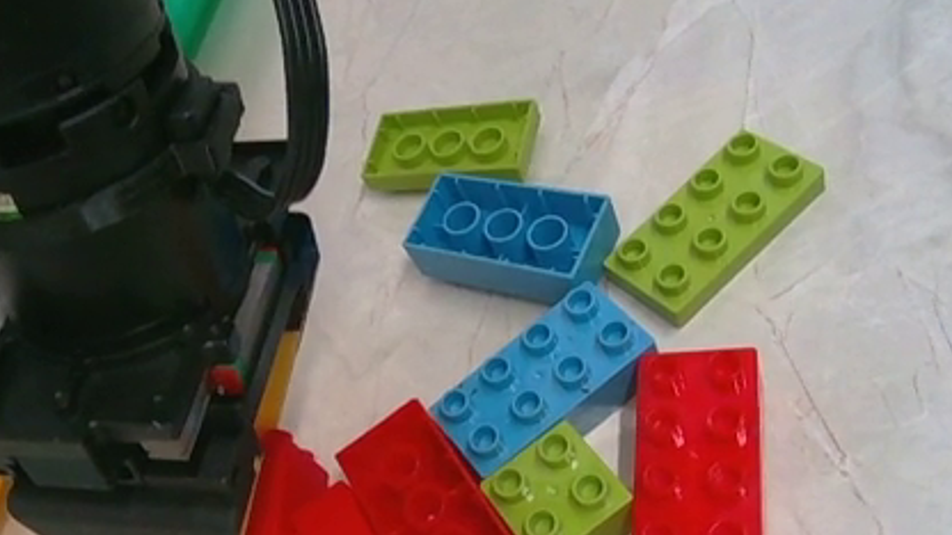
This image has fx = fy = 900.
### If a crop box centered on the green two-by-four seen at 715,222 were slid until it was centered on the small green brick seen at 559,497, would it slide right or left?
left

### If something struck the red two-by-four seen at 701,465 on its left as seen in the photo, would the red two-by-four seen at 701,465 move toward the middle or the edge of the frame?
the edge

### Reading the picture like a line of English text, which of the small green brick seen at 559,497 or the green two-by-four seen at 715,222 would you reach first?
the small green brick

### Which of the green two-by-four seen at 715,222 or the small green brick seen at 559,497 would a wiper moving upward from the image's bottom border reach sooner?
the small green brick

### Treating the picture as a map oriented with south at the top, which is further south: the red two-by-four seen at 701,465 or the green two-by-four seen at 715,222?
the green two-by-four

